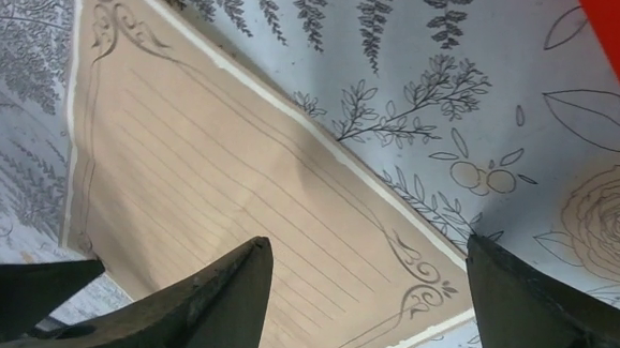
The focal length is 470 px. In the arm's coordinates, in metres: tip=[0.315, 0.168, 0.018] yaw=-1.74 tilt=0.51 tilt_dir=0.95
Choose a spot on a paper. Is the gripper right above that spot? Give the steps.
Paper: at (207, 168)
Where the gripper would land: (389, 214)
Offset right in the picture ≈ -0.084 m
Offset up in the picture ≈ -0.006 m (as if seen from straight overhead; perspective puts the point's pixel above the landing spot)
Picture right, in the arm's axes = (cos(yaw), sin(yaw)) = (cos(-1.74), sin(-1.74)) = (-0.168, -0.986)
Picture up, in the arm's axes = (-sin(yaw), cos(yaw)) = (0.986, -0.168)
Move = offset right × picture right + offset up × picture up = -0.084 × (-0.168, -0.986) + (-0.006) × (0.986, -0.168) = (0.008, 0.084) m
Goal = tip + move = (0.315, 0.168) + (0.008, 0.084) = (0.323, 0.252) m
Distance to move = √(0.008² + 0.084²) = 0.084 m
Lined up (within 0.02 m)? 0.084 ≥ 0.02, so no
